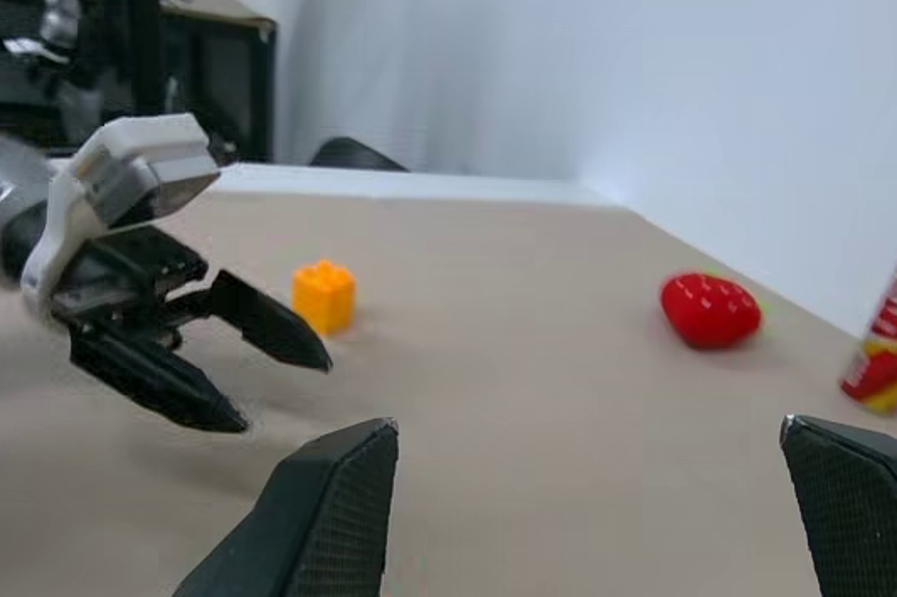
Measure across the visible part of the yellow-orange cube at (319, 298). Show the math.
Real size ≈ 4.2 cm
Endpoints: (291, 298), (355, 298)
Size in pixels = 355 - 291 = 64 px
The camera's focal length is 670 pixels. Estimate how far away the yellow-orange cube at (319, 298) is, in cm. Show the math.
Distance = focal length · real size / size in pixels = 670 · 4.2 / 64 = 44.0 cm
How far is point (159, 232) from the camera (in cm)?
31.8
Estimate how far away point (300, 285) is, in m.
0.45
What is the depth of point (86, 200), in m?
0.27
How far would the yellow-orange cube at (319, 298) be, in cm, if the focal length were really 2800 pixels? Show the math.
Distance = focal length · real size / size in pixels = 2800 · 4.2 / 64 = 183.8 cm
